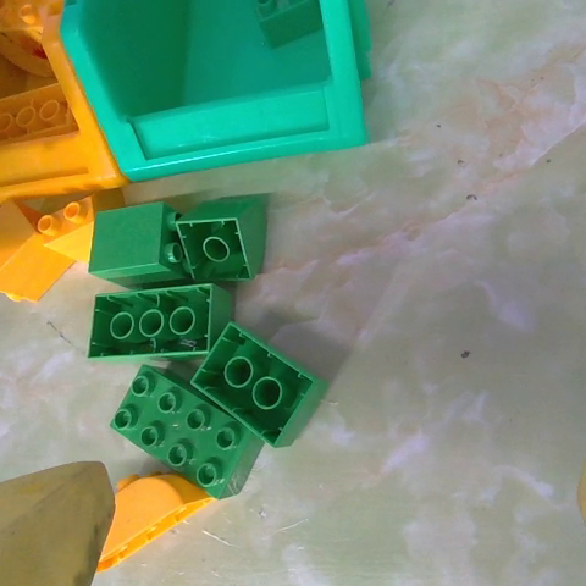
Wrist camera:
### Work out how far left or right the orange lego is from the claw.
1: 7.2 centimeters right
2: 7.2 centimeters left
2: 7.2 centimeters left

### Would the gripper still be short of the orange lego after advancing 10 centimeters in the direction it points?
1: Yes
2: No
2: No

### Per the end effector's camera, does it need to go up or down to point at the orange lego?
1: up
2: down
2: down

